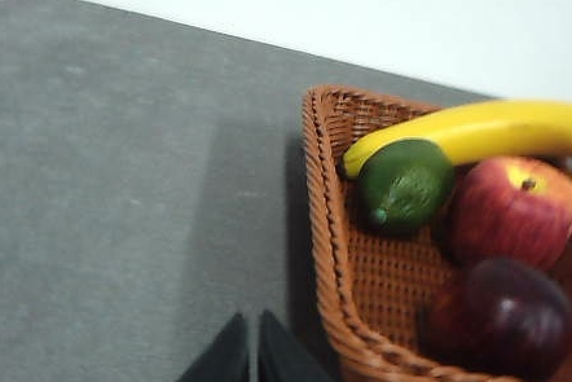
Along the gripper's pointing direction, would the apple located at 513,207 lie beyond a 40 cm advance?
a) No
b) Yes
a)
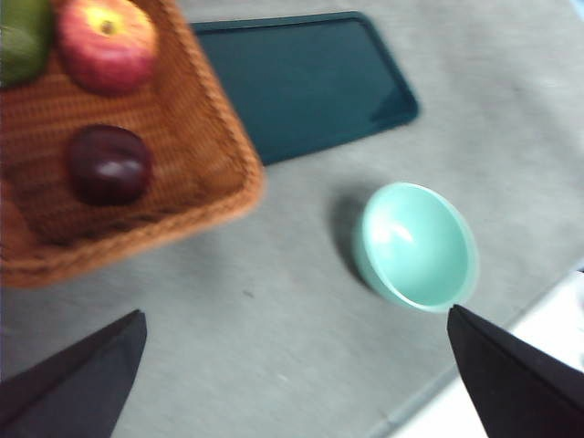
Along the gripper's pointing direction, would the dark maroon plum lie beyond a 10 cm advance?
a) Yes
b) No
a)
